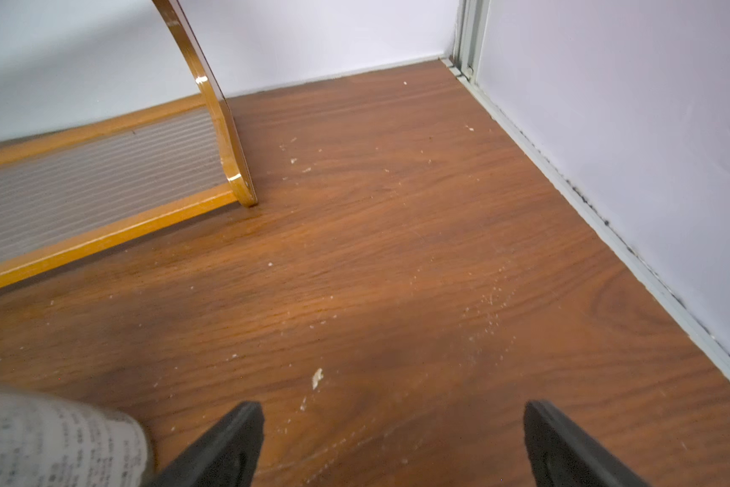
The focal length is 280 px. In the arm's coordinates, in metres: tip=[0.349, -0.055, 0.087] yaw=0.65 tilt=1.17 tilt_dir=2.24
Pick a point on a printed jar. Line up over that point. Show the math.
Printed jar: pixel (50, 449)
Going straight down, the gripper lands at: (385, 453)
Offset right in the picture ≈ -0.119 m
Offset up in the picture ≈ -0.008 m
Picture right, in the arm's axes = (cos(yaw), sin(yaw)) = (cos(0.65), sin(0.65)) = (0.796, 0.605)
Picture up, in the arm's axes = (-sin(yaw), cos(yaw)) = (-0.605, 0.796)
Move = offset right · picture right + offset up · picture up = -0.119 · (0.796, 0.605) + (-0.008) · (-0.605, 0.796) = (-0.090, -0.078) m
Target = tip + move = (0.349, -0.055) + (-0.090, -0.078) = (0.259, -0.133) m
Length of the move = √((-0.090)² + (-0.078)²) = 0.119 m
Already lined up (within 0.02 m)? 0.119 ≥ 0.02, so no
